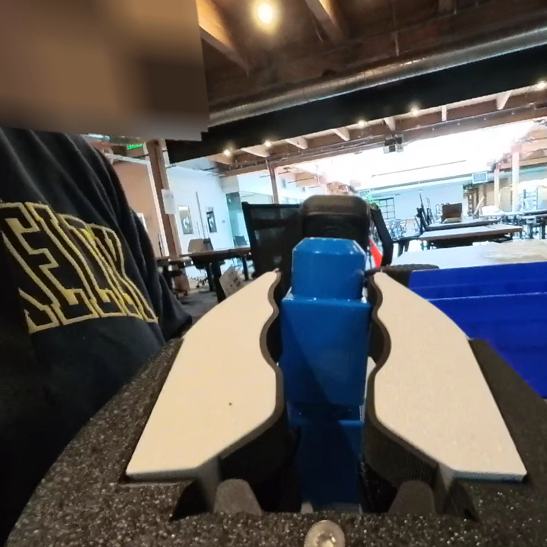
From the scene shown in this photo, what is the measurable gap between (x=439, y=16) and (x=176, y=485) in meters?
5.274

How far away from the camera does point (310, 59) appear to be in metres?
4.745

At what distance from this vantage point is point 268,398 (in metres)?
0.074

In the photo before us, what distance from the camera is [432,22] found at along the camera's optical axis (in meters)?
4.044

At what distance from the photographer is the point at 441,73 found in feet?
14.828

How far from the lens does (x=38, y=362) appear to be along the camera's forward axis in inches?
8.41

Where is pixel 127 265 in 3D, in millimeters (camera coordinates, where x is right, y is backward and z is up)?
(-121, -329, 3)

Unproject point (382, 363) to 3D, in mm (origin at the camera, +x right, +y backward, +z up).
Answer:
(28, -81, -23)

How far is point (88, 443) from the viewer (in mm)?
70

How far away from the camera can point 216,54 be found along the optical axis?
486.7 centimetres

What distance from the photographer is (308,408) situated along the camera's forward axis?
0.395ft

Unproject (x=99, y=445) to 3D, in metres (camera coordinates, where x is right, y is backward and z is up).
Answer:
(-0.032, -0.069, -0.033)

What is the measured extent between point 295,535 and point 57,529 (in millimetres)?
37

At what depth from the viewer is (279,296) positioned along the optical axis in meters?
0.120
